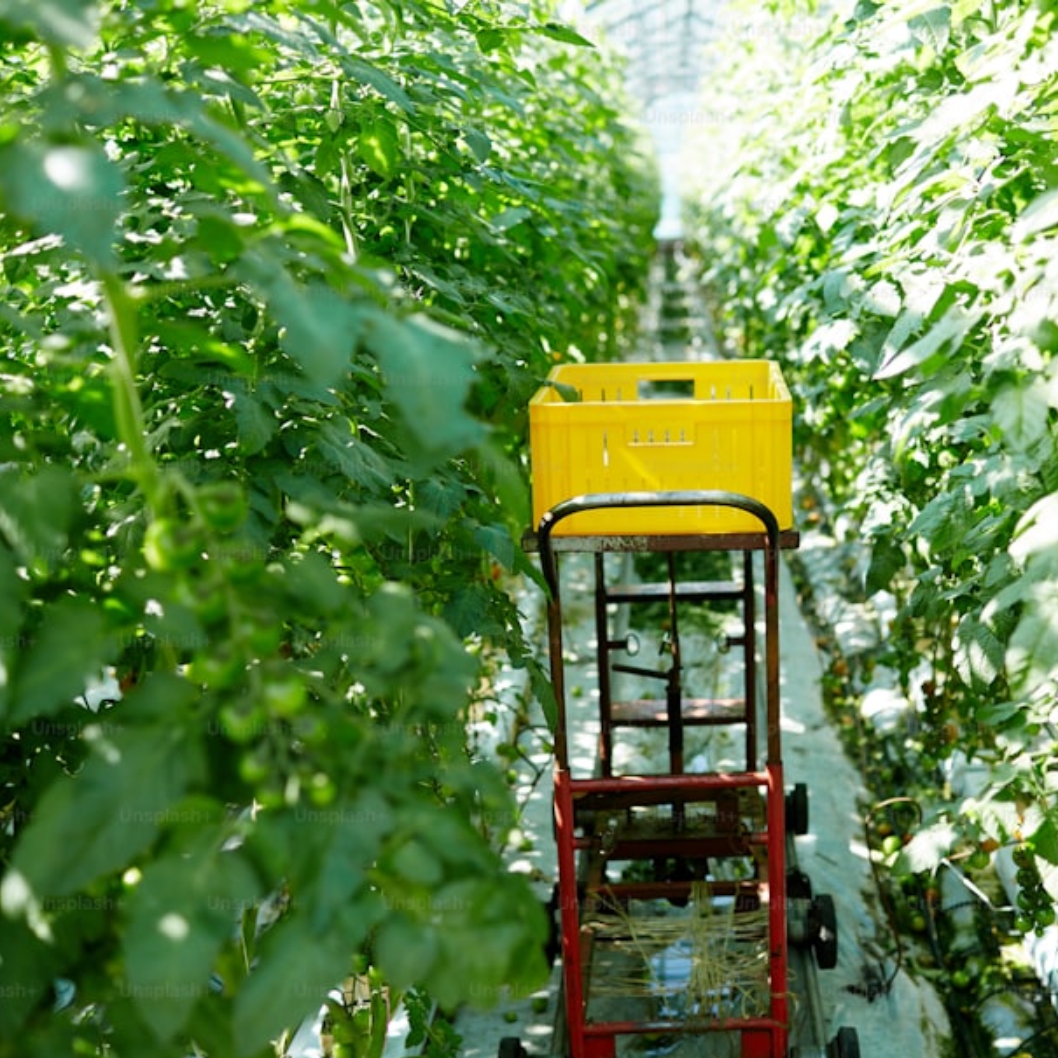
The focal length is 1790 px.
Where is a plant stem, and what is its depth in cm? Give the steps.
Position in the image: (130, 390)
Endpoints: (109, 271), (153, 515)
Size in pixels = √((153 − 109)² + (515 − 271)²) = 248 px
Actual size ≈ 20.4 cm
Depth = focal length × actual size / size in pixels = 1790 × 20.4 / 248 = 147.2 cm
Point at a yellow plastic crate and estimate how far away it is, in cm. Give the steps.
Position in the image: (661, 441)
Endpoints: (532, 445), (791, 441)
Size in pixels = √((791 − 532)² + (445 − 441)²) = 259 px
Actual size ≈ 34.3 cm
Depth = focal length × actual size / size in pixels = 1790 × 34.3 / 259 = 237.1 cm
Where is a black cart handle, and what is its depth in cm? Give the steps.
Position in the image: (647, 502)
Endpoints: (539, 529), (773, 511)
Size in pixels = √((773 − 539)² + (529 − 511)²) = 235 px
Actual size ≈ 28.9 cm
Depth = focal length × actual size / size in pixels = 1790 × 28.9 / 235 = 220.1 cm
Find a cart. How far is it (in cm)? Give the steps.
Position in the image: (675, 810)
Endpoints: (670, 490), (686, 1030)
Size in pixels = √((686 − 670)² + (1030 − 490)²) = 540 px
Actual size ≈ 82.3 cm
Depth = focal length × actual size / size in pixels = 1790 × 82.3 / 540 = 272.8 cm
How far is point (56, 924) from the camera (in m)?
1.473
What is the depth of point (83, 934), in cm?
149.0
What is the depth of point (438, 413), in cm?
136.9
